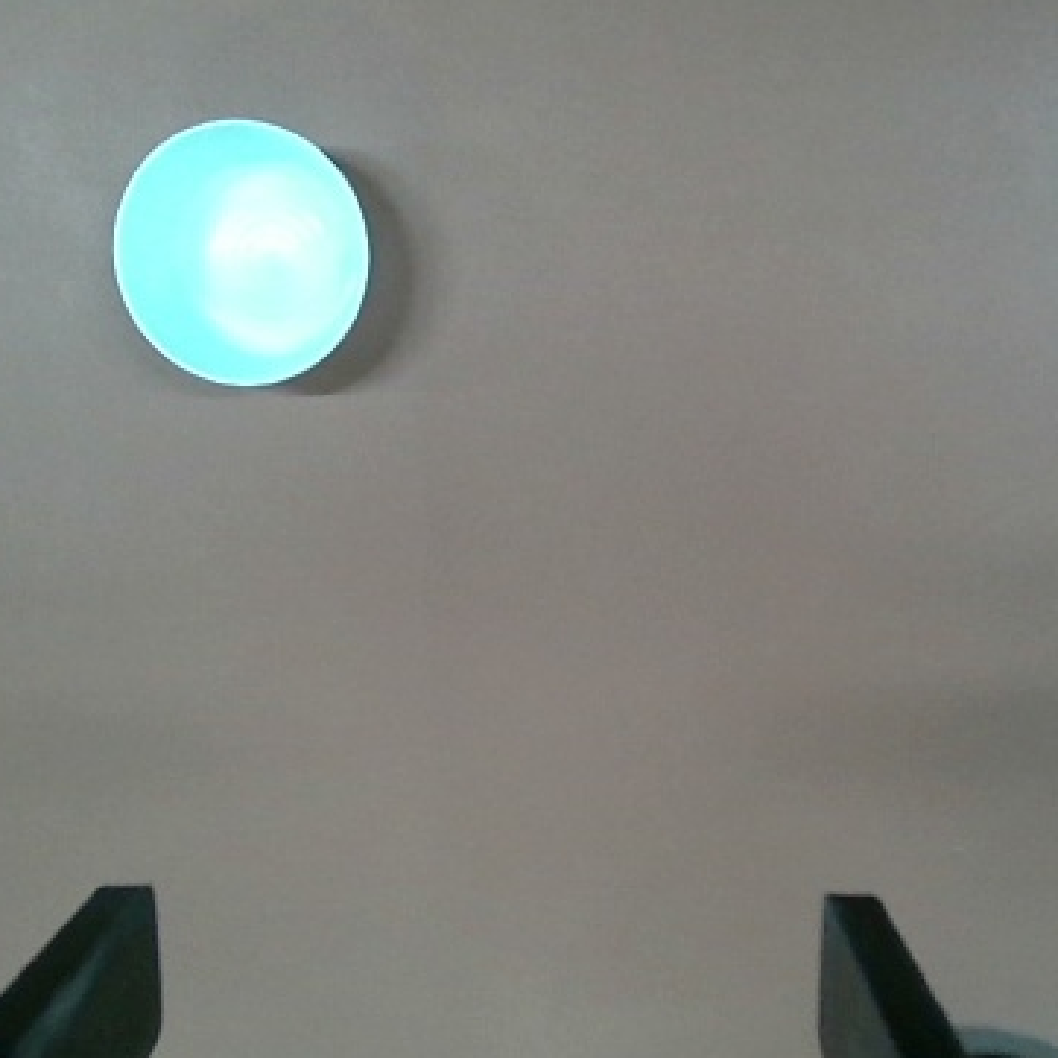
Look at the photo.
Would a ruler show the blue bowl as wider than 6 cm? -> yep
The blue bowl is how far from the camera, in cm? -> around 55.5 cm
